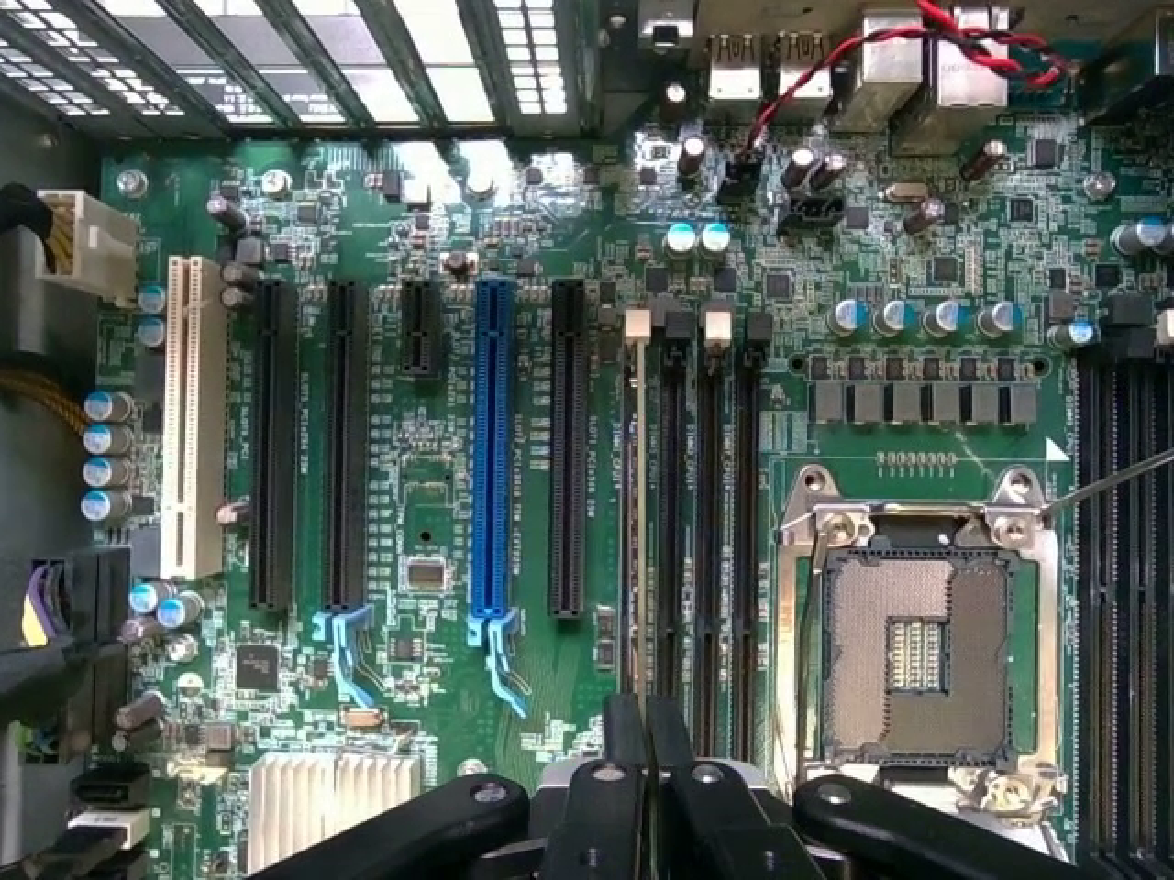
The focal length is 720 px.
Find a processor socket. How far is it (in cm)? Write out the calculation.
Position in the image: (914, 659)
Edge pixels: (914, 763), (919, 550)
Apparent size = √((919 - 914)² + (763 - 550)²) = 213 px
Real size ≈ 5.8 cm
Distance from the camera = focal length × real size / apparent size = 720 × 5.8 / 213 = 19.6 cm
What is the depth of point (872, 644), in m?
0.196
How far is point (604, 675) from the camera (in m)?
0.199
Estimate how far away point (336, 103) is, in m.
0.188
